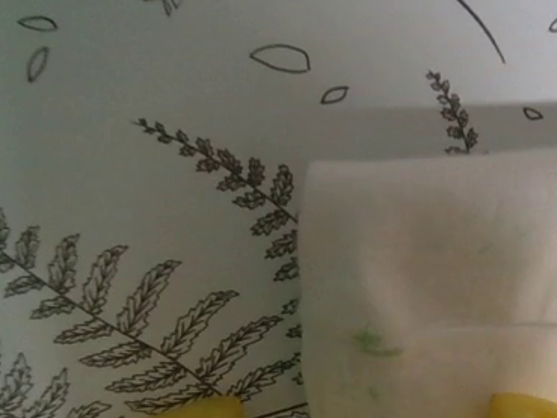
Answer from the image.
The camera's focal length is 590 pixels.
what depth is the surface at (542, 201) at
Roughly is fine.
~9 cm
How far away does the surface at (79, 374) sit from the point where this was shot? Roughly is fine.
~10 cm
Depth estimate for the surface at (124, 193), please. Roughly is fine.
~9 cm
Estimate how far from the lens the surface at (92, 47) is. Roughly is fine.
~9 cm
So how far away from us is the surface at (124, 243) in this picture? Roughly is fine.
~9 cm
Would the surface at (379, 414) be more than 17 cm from the camera in this shot? True or false?
false
how far between the surface at (532, 195) and the surface at (124, 243)
Roughly is fine.
~6 cm
